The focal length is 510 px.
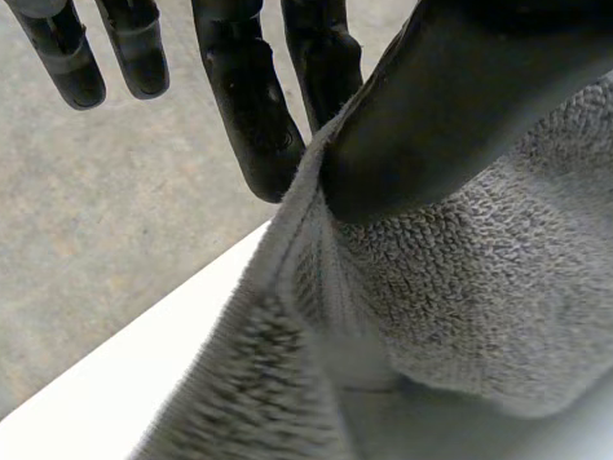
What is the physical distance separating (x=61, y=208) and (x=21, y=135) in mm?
109

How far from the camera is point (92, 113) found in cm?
69.6

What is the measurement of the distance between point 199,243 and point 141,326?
0.15 meters

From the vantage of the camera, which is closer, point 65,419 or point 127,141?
point 65,419

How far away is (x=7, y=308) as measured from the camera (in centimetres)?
68.7

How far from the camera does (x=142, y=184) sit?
740mm

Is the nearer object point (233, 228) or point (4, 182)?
point (4, 182)

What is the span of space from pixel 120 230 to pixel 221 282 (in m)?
0.17

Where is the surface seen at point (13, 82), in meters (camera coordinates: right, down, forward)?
(-0.380, -0.192, 0.649)

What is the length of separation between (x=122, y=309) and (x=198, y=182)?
22.3 centimetres

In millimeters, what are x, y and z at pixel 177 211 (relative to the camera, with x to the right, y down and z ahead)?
(-196, -28, 768)

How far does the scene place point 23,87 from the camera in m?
0.66

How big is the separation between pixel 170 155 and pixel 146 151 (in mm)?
34

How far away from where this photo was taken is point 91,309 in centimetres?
73.6

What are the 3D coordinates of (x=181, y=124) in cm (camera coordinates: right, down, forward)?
(-18.5, -15.6, 75.1)

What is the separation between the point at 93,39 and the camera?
681mm

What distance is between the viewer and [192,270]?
2.601 ft

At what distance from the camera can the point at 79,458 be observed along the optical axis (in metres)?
0.52

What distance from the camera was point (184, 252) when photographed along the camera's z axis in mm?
783

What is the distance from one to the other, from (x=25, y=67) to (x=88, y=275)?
11.51 inches

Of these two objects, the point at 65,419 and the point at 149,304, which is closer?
the point at 65,419
